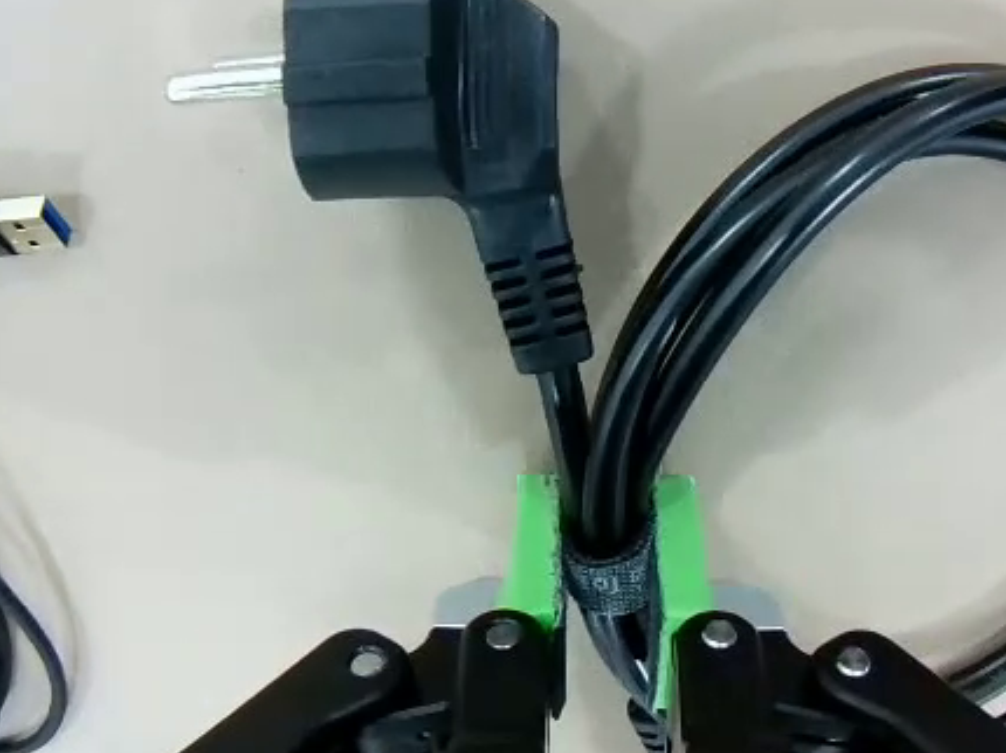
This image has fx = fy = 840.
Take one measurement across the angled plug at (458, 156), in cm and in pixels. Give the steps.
Real span ≈ 3.5 cm
Edges: (298, 174), (558, 146)
Span in the image = √((558 − 298)² + (174 − 146)²) = 262 px
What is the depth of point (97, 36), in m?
0.121
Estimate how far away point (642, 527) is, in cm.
13.7
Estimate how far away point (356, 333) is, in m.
0.143
